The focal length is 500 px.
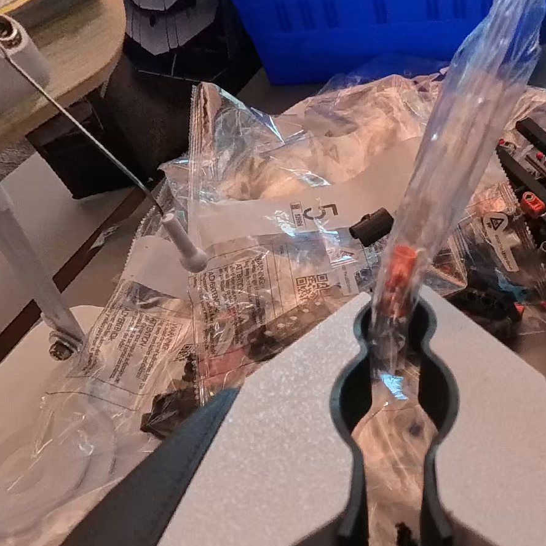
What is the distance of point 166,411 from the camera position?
0.26 meters

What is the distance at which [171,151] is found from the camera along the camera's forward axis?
50.7 centimetres

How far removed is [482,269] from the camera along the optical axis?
0.25 m

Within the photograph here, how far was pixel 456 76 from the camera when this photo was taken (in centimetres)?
11.2

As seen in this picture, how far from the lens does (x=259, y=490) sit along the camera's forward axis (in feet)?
0.24

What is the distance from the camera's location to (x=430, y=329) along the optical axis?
10.8 cm

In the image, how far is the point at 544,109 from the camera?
1.181 feet

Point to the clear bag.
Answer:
[472,110]

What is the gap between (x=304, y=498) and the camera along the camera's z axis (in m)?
0.07

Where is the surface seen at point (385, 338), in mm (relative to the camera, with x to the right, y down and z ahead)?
(29, 17, 118)
